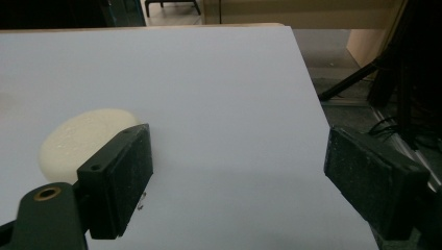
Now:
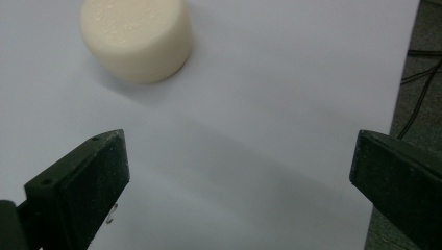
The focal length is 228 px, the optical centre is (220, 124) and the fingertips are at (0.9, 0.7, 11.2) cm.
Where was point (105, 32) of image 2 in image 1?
[66, 154]
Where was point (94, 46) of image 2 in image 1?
[51, 169]
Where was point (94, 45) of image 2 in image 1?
[51, 168]
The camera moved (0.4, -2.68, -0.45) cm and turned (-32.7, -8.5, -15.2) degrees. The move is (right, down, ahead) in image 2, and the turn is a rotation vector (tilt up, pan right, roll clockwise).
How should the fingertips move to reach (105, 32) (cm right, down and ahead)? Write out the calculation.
Match in image 1: (66, 154)
Lens distortion: small
Without the rotation = (66, 154) rotated by (32.7, 8.5, 15.2) degrees = (109, -20)
Disparity in y = -20 - 32 = -52 px
Pixels from centre = -20 - 124 = -144 px
Depth = (focal length * move down - pixels from centre * move ahead) / disparity = (228 * (-2.68) - (-144) * (-0.45)) / (-52) = (-611.04 - 64.8) / (-52) = -675.84 / (-52) = 13.0 cm
Right of the camera = (x - centre x) * depth / focal length = (105 - 220) * 13.0 / 228 = -6.6 cm
Down from the camera = (y - centre y) * depth / focal length = (32 - 124) * 13.0 / 228 = -5.2 cm
From the fingertips = (right, down, depth) - fingertips = (-6.6, -5.2, 13.0) - (0.9, 0.7, 11.2) = (-7.5, -5.9, 1.8) cm
If I closed now, would that point be between the fingertips? no
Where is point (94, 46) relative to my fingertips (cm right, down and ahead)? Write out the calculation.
Match in image 1: (51, 169)
Lens distortion: small
Without the rotation = (51, 169) rotated by (32.7, 8.5, 15.2) degrees = (96, -7)
Disparity in y = -7 - 46 = -53 px
Pixels from centre = -7 - 124 = -131 px
Depth = (focal length * move down - pixels from centre * move ahead) / disparity = (228 * (-2.68) - (-131) * (-0.45)) / (-53) = (-611.04 - 58.95) / (-53) = -669.99 / (-53) = 12.6 cm
Right of the camera: about -7.1 cm
Down from the camera: about -4.4 cm
From the fingertips = (right, down, depth) - fingertips = (-7.1, -4.4, 12.6) - (0.9, 0.7, 11.2) = (-8.0, -5.1, 1.4) cm
If I closed now, would that point be between the fingertips? no
